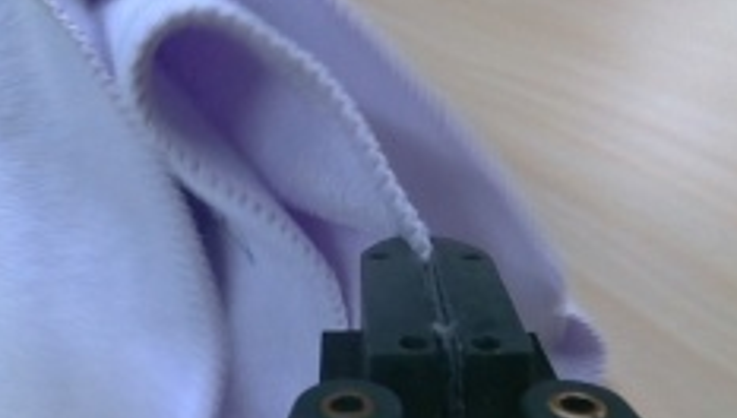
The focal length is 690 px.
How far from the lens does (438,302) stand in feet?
0.308

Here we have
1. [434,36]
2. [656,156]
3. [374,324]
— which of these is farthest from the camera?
[434,36]

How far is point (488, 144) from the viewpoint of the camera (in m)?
0.311

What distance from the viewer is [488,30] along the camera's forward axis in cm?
38.8

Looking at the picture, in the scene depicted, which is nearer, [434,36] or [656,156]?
[656,156]

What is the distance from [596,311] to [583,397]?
167 mm

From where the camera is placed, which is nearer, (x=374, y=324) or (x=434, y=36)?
(x=374, y=324)

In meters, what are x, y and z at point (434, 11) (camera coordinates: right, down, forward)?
(0.039, -0.117, 0.419)

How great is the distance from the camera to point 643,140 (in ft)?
0.949

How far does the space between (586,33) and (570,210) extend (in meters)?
0.135

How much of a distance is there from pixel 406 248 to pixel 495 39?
279 mm

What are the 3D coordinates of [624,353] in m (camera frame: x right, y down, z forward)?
(0.080, 0.045, 0.214)

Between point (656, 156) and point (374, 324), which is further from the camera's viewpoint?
point (656, 156)

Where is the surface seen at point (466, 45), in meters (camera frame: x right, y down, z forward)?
(0.053, -0.088, 0.380)

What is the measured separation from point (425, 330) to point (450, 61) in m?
0.305

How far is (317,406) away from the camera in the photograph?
0.224 feet

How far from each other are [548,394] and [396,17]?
377mm

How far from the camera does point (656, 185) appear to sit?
26.7cm

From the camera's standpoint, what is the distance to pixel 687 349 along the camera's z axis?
0.210m

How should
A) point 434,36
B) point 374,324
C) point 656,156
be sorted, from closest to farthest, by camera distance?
point 374,324, point 656,156, point 434,36

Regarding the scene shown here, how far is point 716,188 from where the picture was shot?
259mm

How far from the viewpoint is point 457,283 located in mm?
98
